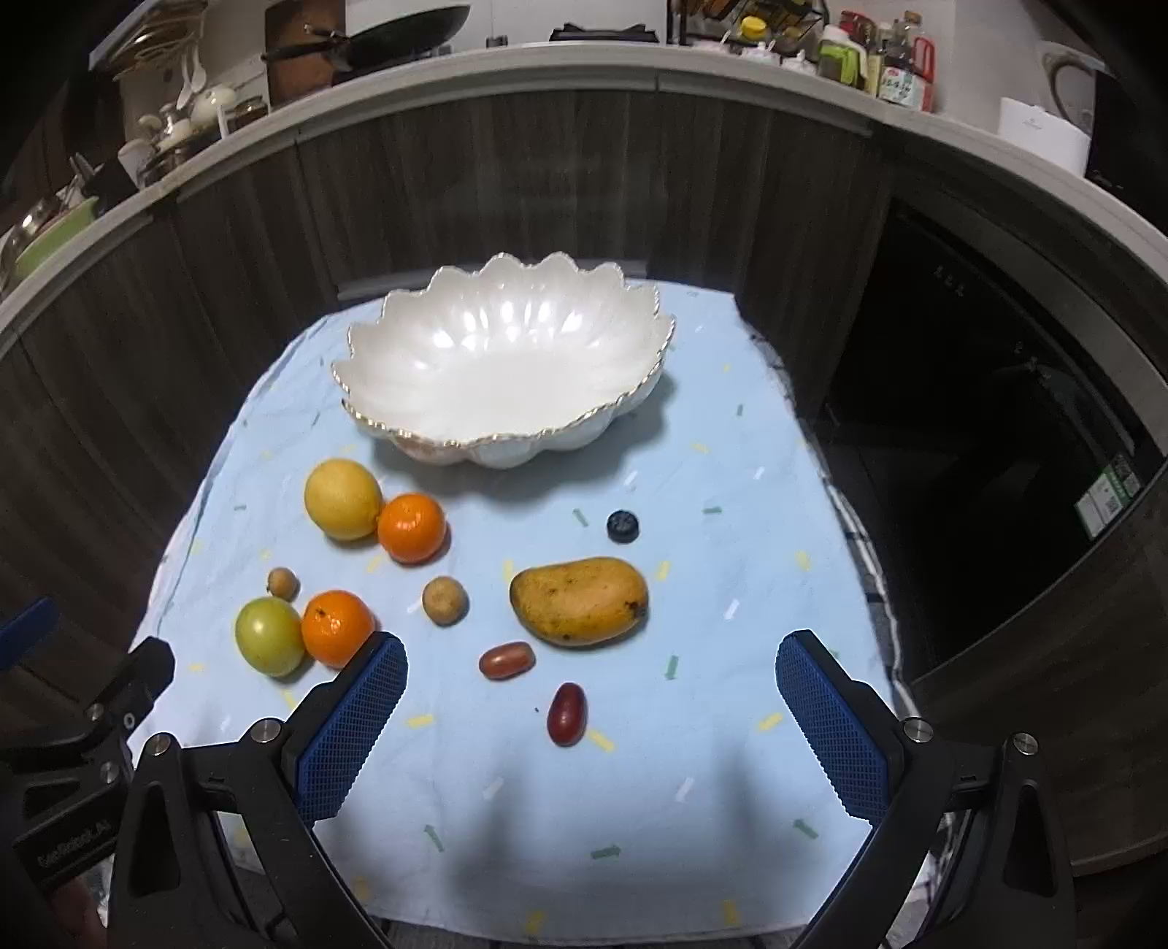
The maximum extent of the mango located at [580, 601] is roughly 72 mm.
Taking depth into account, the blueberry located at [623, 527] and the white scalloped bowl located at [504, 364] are 217 mm apart.
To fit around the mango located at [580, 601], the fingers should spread 48 mm.
